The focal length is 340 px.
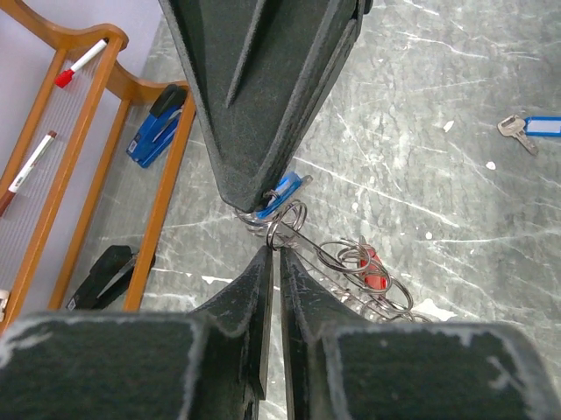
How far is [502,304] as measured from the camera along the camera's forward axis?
1.126 feet

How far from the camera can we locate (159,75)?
69.2 cm

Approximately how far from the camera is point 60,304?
578mm

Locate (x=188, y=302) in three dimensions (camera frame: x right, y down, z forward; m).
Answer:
(-0.023, 0.023, 0.087)

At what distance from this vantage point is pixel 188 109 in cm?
58.7

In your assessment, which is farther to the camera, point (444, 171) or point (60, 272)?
point (60, 272)

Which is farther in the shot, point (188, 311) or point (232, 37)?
point (232, 37)

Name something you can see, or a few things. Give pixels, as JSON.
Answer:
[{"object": "keyring", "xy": [346, 260]}]

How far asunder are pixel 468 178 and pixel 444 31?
22.1cm

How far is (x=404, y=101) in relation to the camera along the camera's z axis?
18.03 inches

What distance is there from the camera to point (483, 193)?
1.257 feet

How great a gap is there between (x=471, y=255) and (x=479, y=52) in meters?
0.269

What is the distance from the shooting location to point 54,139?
19.11 inches

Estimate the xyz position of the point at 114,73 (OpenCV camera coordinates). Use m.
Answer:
(-0.284, -0.240, 0.585)

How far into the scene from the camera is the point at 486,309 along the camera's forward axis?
34.8cm

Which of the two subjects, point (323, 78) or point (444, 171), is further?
point (444, 171)

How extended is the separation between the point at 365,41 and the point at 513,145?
261 mm

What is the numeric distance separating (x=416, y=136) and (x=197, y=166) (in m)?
0.339
